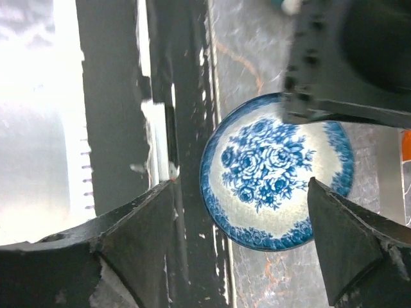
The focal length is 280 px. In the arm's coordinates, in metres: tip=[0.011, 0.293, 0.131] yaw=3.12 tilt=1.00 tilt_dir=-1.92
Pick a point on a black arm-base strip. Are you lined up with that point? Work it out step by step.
Black arm-base strip: pixel (114, 96)
Going straight down, the gripper lands at: (199, 179)
Offset right in the picture ≈ -0.060 m
Offset up in the picture ≈ 0.070 m
Picture right, in the arm's axes = (cos(yaw), sin(yaw)) = (cos(3.12), sin(3.12)) = (-1.000, 0.022)
Picture up, in the arm's axes = (-sin(yaw), cos(yaw)) = (-0.022, -1.000)
Move = offset right * picture right + offset up * picture up = -0.060 * (-1.000, 0.022) + 0.070 * (-0.022, -1.000) = (0.058, -0.071) m
Goal = tip + move = (0.011, 0.293) + (0.058, -0.071) = (0.069, 0.222) m
Length of the move = sqrt(0.058^2 + (-0.071)^2) = 0.092 m
Lined up (within 0.02 m)? 0.092 >= 0.02, so no
